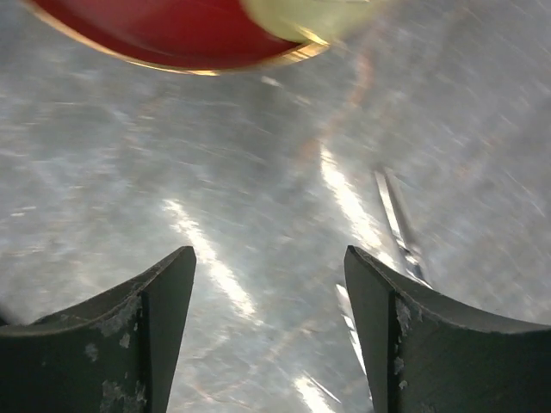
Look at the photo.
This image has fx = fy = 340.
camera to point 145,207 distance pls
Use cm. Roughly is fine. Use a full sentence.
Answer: The distance from the camera to point 145,207 is 24 cm.
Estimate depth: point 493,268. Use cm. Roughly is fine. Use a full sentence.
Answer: The depth of point 493,268 is 25 cm.
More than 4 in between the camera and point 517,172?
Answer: yes
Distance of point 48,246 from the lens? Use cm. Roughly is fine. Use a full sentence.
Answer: Seen from the camera, point 48,246 lies at a depth of 25 cm.
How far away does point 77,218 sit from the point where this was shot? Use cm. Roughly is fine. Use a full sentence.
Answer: Point 77,218 is at a depth of 24 cm.
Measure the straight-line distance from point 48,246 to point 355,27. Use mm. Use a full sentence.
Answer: In the real scene, point 48,246 and point 355,27 are separated by 261 mm, point to point.
